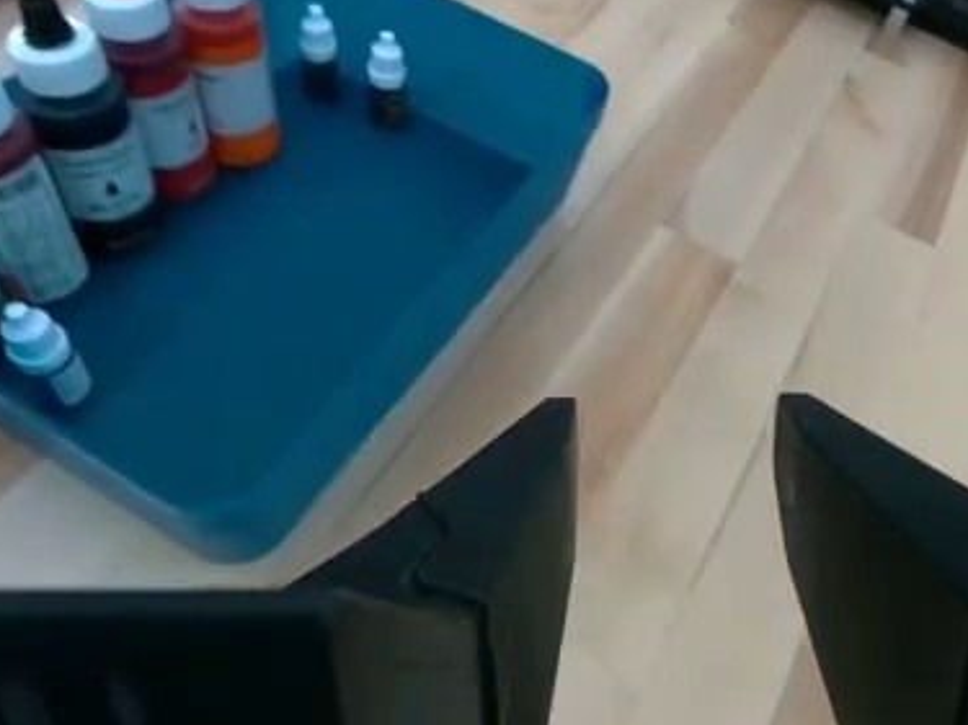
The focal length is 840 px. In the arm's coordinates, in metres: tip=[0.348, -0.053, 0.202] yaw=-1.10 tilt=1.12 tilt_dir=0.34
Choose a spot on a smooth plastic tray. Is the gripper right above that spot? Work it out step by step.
Smooth plastic tray: at (259, 331)
Spot straight below the gripper: below the picture
Error right in the picture ≈ -0.105 m
Error up in the picture ≈ 0.159 m
Picture right, in the arm's axes = (cos(yaw), sin(yaw)) = (cos(-1.10), sin(-1.10)) = (0.454, -0.891)
Picture up, in the arm's axes = (-sin(yaw), cos(yaw)) = (0.891, 0.454)
Move = error right × picture right + error up × picture up = -0.105 × (0.454, -0.891) + 0.159 × (0.891, 0.454) = (0.094, 0.166) m
Goal = tip + move = (0.348, -0.053) + (0.094, 0.166) = (0.442, 0.113) m
Length of the move = √(0.094² + 0.166²) = 0.191 m
Lined up (within 0.02 m)? 0.191 ≥ 0.02, so no
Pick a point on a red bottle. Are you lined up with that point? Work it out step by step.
Red bottle: at (127, 11)
Spot straight below the gripper: below the picture
Error right in the picture ≈ -0.163 m
Error up in the picture ≈ 0.215 m
Picture right, in the arm's axes = (cos(yaw), sin(yaw)) = (cos(-1.10), sin(-1.10)) = (0.454, -0.891)
Picture up, in the arm's axes = (-sin(yaw), cos(yaw)) = (0.891, 0.454)
Move = error right × picture right + error up × picture up = -0.163 × (0.454, -0.891) + 0.215 × (0.891, 0.454) = (0.118, 0.243) m
Goal = tip + move = (0.348, -0.053) + (0.118, 0.243) = (0.466, 0.190) m
Length of the move = √(0.118² + 0.243²) = 0.270 m
Lined up (within 0.02 m)? 0.270 ≥ 0.02, so no
